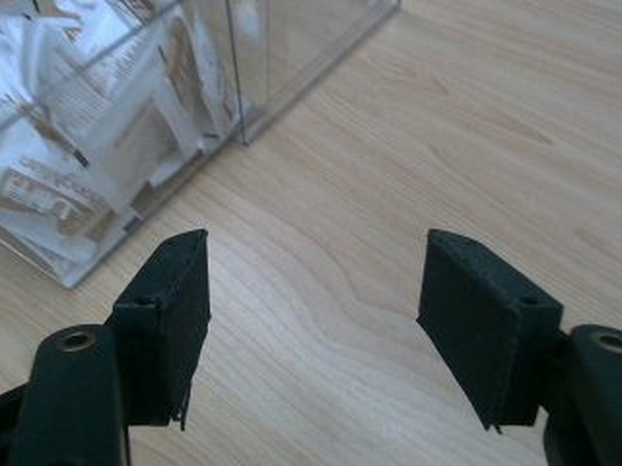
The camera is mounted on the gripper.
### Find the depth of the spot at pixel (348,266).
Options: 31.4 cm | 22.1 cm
22.1 cm

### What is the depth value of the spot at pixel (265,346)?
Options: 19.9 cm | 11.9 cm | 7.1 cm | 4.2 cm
19.9 cm

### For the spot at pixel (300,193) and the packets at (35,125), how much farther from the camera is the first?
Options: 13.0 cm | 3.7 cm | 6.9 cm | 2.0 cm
6.9 cm

